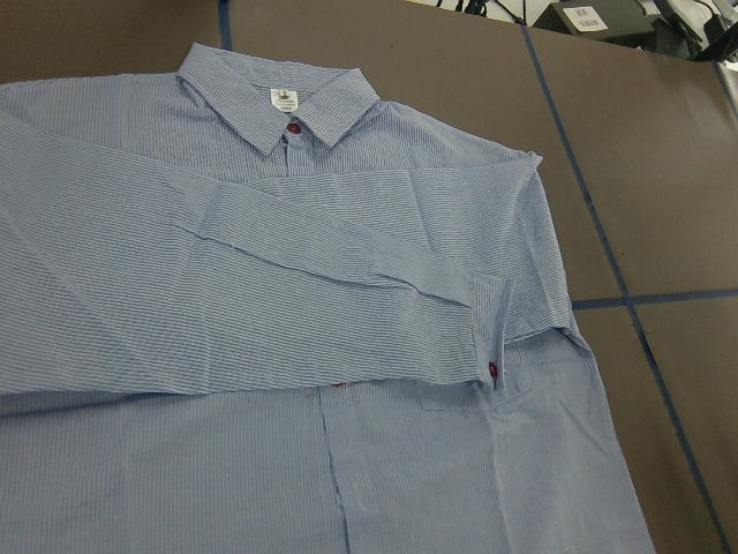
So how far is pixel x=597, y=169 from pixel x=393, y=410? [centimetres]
~42.8 cm

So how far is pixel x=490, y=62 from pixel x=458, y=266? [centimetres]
~30.4 cm

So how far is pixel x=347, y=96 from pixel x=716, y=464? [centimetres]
~52.3 cm

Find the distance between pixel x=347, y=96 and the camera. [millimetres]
Its depth is about 531 mm.

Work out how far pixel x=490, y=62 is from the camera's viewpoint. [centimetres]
Around 66.6 cm.

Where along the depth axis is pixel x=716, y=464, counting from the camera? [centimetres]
Looks like 53.9 cm.

